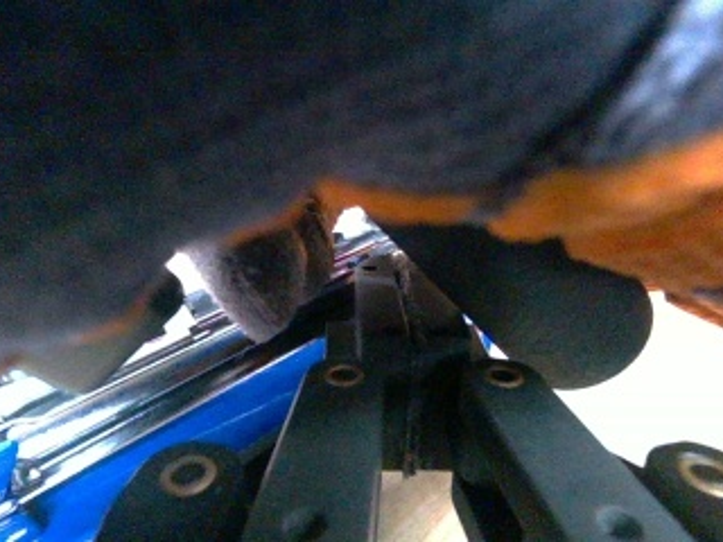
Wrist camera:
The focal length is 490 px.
What's the distance from my viewpoint to the spot at pixel x=588, y=303?
Answer:
around 67 mm
Estimate the distance between the camera and the spot at pixel x=425, y=373.
Answer:
around 95 mm
What is the depth value of the spot at pixel x=507, y=267?
Answer:
around 65 mm
Find the depth of the spot at pixel x=586, y=450.
Answer:
around 71 mm
What's the distance between the spot at pixel x=588, y=303 and the spot at pixel x=373, y=423?
Answer:
around 35 mm
From the spot at pixel x=425, y=373, how far is the spot at pixel x=541, y=260?
Answer:
around 39 mm
Camera-to-spot at pixel x=559, y=337 range?
Answer:
around 70 mm
